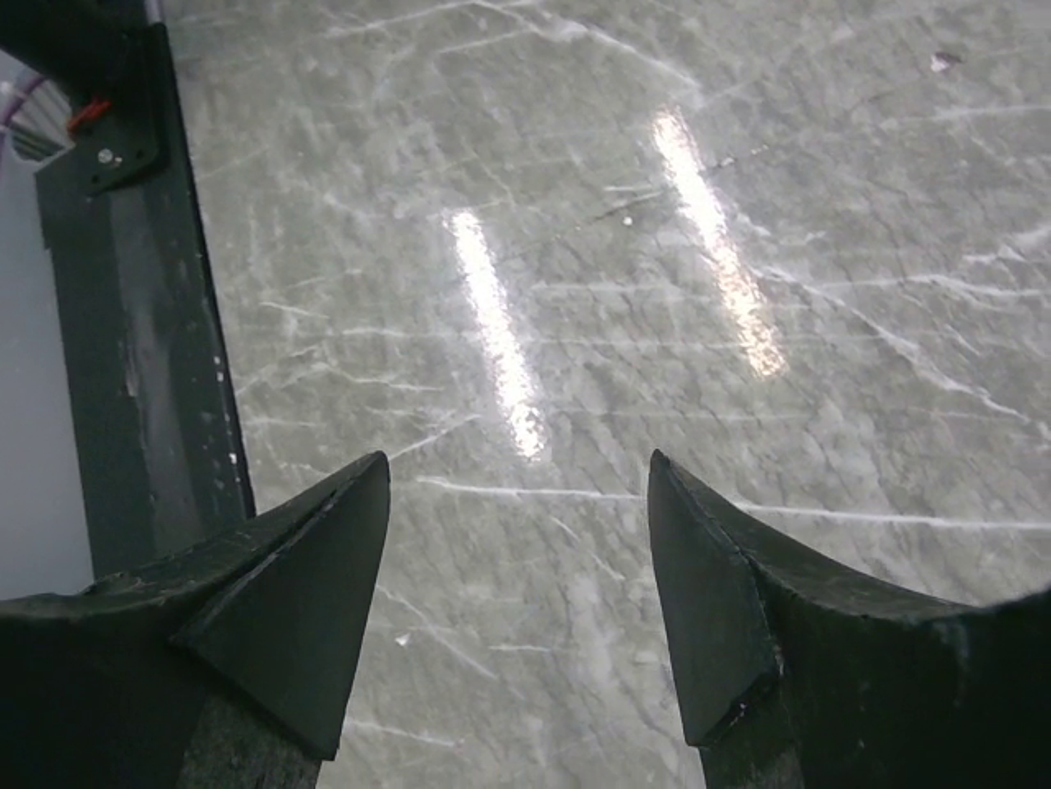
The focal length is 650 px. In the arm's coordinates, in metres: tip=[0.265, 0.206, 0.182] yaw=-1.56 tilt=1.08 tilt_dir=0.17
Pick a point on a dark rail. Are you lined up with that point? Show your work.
Dark rail: at (133, 329)
Spot straight below the gripper: (633, 493)
Error right in the picture ~ -0.322 m
Error up in the picture ~ 0.105 m
Picture right, in the arm's axes = (cos(yaw), sin(yaw)) = (cos(-1.56), sin(-1.56)) = (0.011, -1.000)
Picture up, in the arm's axes = (-sin(yaw), cos(yaw)) = (1.000, 0.011)
Move = error right * picture right + error up * picture up = -0.322 * (0.011, -1.000) + 0.105 * (1.000, 0.011) = (0.101, 0.323) m
Target = tip + move = (0.265, 0.206) + (0.101, 0.323) = (0.366, 0.529) m
Length of the move = sqrt(0.101**2 + 0.323**2) = 0.338 m
Lined up (within 0.02 m)? 0.338 >= 0.02, so no
